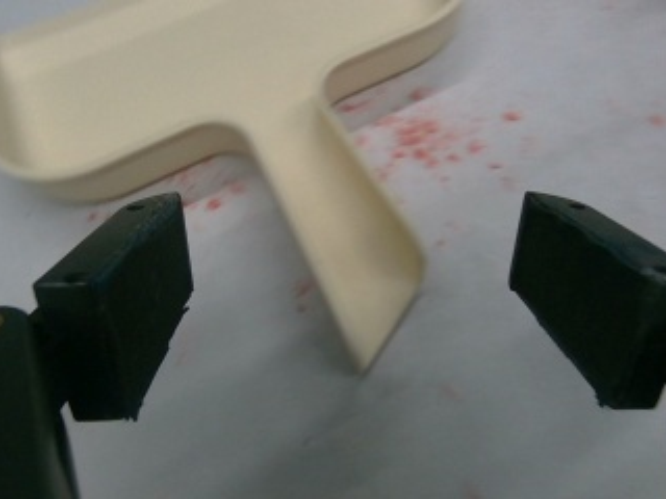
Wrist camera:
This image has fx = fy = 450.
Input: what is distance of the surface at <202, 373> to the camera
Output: roughly 12.2 cm
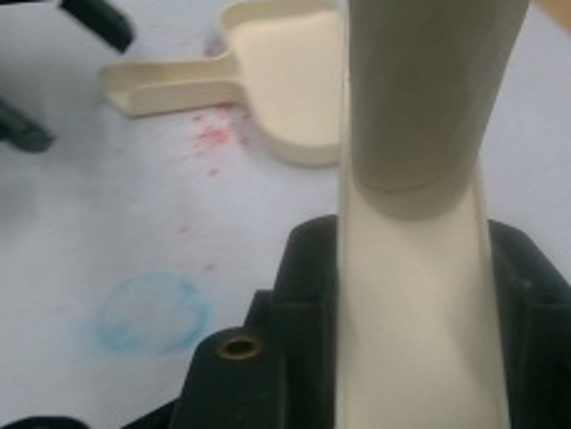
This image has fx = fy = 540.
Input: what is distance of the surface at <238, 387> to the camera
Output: roughly 6.5 cm
